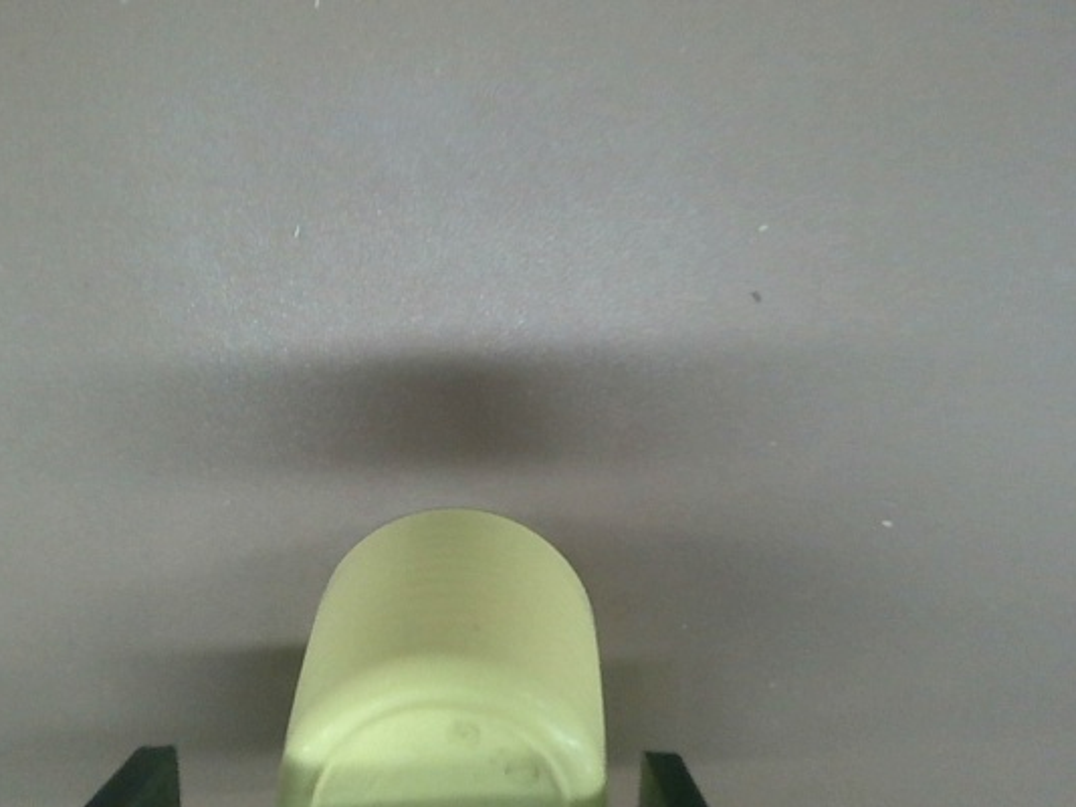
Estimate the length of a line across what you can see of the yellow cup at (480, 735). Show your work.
True size ≈ 5.3 cm
Endpoints: (287, 735), (602, 735)
Size in pixels = 602 − 287 = 315 px
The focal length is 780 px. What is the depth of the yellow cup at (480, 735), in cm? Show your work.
Depth = focal length × true size / size in pixels = 780 × 5.3 / 315 = 13.1 cm
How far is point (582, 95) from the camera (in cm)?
18.7
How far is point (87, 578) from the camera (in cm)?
20.7
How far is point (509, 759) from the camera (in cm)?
12.4
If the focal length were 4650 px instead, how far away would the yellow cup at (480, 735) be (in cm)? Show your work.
Depth = focal length × true size / size in pixels = 4650 × 5.3 / 315 = 78.2 cm
